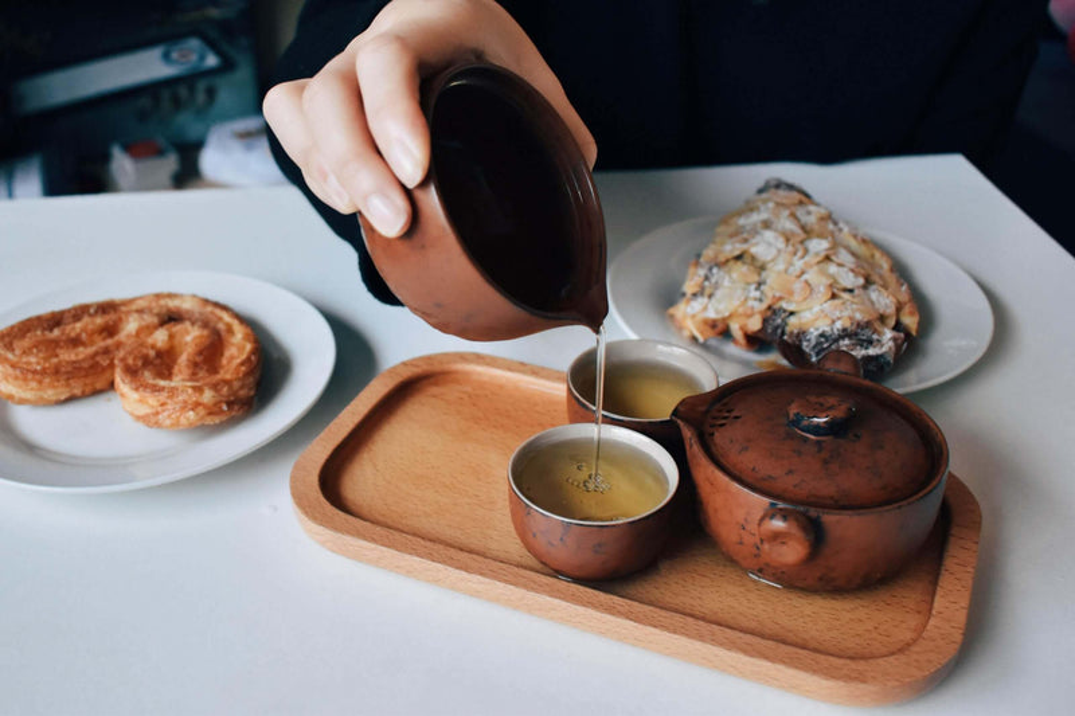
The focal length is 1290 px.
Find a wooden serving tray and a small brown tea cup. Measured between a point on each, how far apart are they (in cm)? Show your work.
Wooden serving tray: at (673, 606), depth ~ 45.7 cm
Small brown tea cup: at (565, 516), depth ~ 46.7 cm
Difference across the image ~ 4.9 cm
Depth difference = 46.7 - 45.7 = 1.0 cm
Distance = sqrt(difference across the image**2 + depth difference**2) = sqrt(4.9**2 + 1.0**2) = 5.0 cm
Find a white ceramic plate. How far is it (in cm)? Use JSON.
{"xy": [913, 261], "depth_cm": 66.9}
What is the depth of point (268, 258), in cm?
70.0
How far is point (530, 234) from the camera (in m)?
0.480
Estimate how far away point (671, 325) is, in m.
0.625
